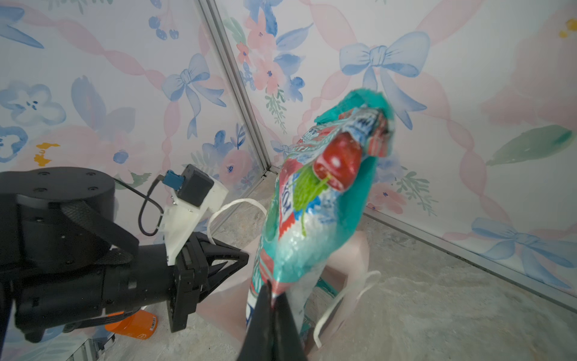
* **lens-to-pixel (302,205) distance:** 7.8 centimetres
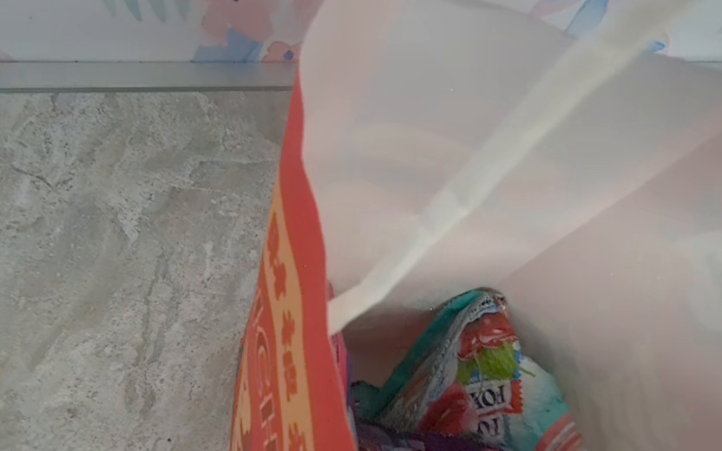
* **lens-to-pixel (263,375) distance:** 12.9 centimetres
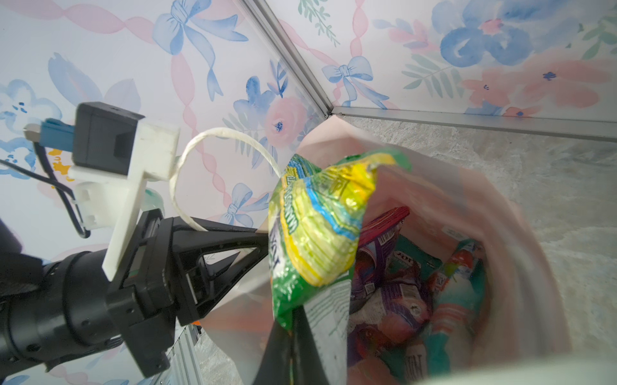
* **lens-to-pixel (549,12) distance:** 24.1 centimetres
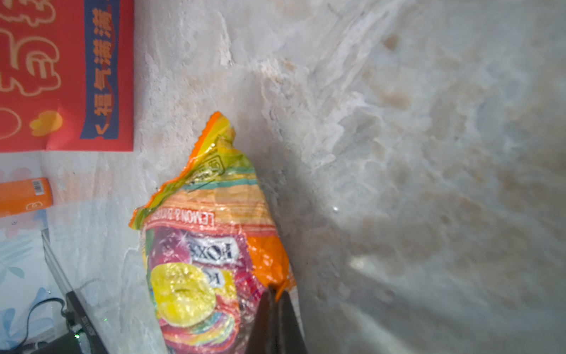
* **lens-to-pixel (287,65) distance:** 10.0 centimetres
